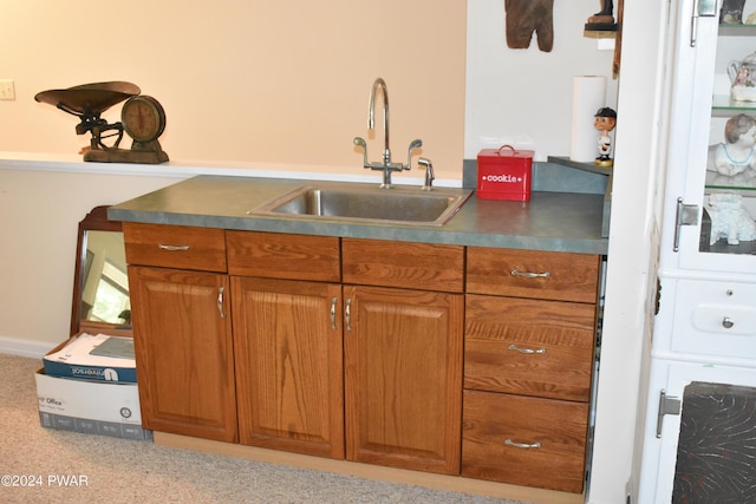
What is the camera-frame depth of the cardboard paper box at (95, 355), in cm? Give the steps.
Opposite edges: (42, 359), (136, 369)
Actual size across the view ~ 32.9 cm
Apparent size = sqrt((136 - 42)**2 + (369 - 359)**2) = 95 px
Focal length ~ 830 px
Distance = focal length * actual size / apparent size = 830 * 32.9 / 95 = 287.4 cm
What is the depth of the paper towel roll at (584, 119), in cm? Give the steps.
Opposite edges: (590, 76), (585, 162)
Actual size across the view ~ 27.0 cm
Apparent size = sqrt((590 - 585)**2 + (162 - 76)**2) = 86 px
Distance = focal length * actual size / apparent size = 830 * 27.0 / 86 = 260.6 cm
